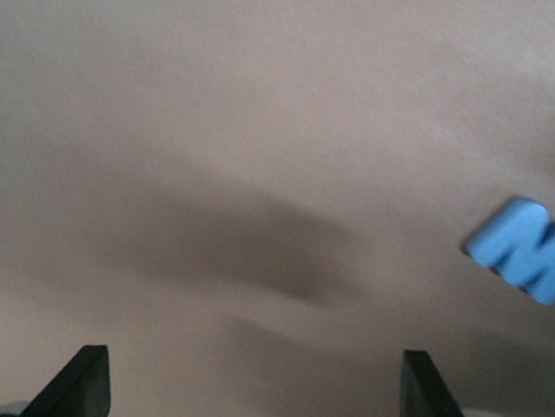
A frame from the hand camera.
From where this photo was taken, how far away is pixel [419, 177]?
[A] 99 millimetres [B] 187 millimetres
[B] 187 millimetres

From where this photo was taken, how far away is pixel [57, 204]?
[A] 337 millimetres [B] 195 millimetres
[B] 195 millimetres

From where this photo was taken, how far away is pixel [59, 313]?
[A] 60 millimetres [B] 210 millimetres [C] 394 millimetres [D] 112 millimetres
[B] 210 millimetres

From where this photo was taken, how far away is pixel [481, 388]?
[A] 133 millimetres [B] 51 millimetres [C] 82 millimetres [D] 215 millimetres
[D] 215 millimetres

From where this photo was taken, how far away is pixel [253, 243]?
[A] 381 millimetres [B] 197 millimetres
[B] 197 millimetres

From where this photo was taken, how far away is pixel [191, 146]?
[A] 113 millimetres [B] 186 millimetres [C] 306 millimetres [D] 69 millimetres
[B] 186 millimetres

